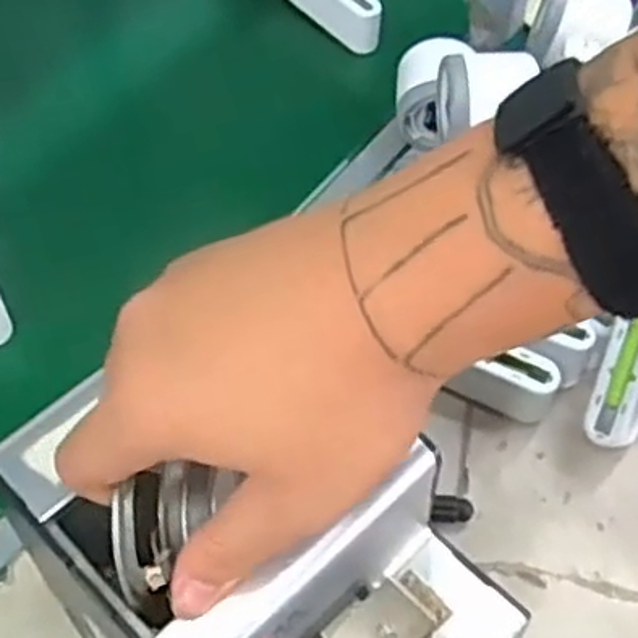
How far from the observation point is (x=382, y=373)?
0.254m

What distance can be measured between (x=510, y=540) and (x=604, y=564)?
4.8 centimetres

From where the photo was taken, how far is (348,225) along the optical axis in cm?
25.8

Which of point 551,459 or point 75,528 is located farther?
point 551,459

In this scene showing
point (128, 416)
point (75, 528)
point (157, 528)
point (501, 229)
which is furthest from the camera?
point (75, 528)

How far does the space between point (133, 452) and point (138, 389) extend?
2.1 centimetres

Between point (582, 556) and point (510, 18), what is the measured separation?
0.410 metres

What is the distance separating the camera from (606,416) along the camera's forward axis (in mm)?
495

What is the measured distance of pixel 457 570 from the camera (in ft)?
1.303

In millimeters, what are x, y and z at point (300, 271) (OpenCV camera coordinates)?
(-5, -13, 259)

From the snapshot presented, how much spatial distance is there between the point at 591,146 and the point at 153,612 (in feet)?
0.684

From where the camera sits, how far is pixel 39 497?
0.345 meters

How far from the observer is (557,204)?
0.222 metres

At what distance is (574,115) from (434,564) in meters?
0.232

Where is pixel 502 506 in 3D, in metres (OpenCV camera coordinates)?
(0.097, 0.099, 0.503)

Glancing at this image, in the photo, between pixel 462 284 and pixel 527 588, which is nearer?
pixel 462 284

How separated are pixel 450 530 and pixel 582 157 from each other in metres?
0.306

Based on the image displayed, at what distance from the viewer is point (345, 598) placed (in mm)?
385

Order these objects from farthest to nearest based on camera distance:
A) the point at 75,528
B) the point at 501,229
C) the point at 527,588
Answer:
1. the point at 527,588
2. the point at 75,528
3. the point at 501,229

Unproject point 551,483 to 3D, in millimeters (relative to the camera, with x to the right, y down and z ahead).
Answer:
(125, 88, 511)

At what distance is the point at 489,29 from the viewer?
71.4 centimetres

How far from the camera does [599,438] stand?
49.5cm
